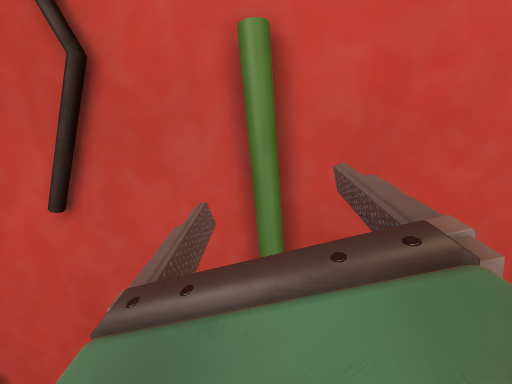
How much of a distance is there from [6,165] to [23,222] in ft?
0.305

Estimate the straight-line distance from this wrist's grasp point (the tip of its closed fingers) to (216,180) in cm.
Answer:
13.8

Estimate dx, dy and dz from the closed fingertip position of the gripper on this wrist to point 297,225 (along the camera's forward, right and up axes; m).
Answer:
(0.127, 0.048, -0.045)

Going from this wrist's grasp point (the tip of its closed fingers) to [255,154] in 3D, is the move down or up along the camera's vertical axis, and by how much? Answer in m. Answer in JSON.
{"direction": "up", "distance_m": 0.049}

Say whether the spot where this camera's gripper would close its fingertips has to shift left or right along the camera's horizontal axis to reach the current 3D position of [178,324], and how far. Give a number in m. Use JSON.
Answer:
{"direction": "left", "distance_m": 0.034}

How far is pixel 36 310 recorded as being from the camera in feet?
1.310

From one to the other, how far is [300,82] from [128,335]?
280mm

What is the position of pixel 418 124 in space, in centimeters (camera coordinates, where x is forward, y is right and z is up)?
(26.4, 20.0, 8.3)

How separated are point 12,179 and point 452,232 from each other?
0.508 meters

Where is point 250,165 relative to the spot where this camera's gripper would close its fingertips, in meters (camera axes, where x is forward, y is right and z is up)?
(0.108, -0.020, 0.041)

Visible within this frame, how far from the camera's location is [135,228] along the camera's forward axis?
0.335 metres

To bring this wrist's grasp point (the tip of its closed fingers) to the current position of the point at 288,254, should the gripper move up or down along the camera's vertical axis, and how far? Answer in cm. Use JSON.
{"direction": "down", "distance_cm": 1.7}

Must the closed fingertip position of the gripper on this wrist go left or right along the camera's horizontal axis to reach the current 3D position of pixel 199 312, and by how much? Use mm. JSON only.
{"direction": "left", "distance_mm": 29}

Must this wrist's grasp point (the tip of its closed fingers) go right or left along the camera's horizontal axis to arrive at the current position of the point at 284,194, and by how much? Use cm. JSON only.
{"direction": "right", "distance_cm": 2.7}

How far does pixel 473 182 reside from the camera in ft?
0.910

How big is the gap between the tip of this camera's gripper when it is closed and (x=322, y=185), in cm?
13.4

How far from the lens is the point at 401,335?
4.0 centimetres

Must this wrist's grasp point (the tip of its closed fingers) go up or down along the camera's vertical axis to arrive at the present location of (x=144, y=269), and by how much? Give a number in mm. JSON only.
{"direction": "down", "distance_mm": 37}

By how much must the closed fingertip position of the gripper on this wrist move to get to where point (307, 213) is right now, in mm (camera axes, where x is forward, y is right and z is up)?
(121, 61, -26)

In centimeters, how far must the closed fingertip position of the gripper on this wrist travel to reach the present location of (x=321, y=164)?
13.2
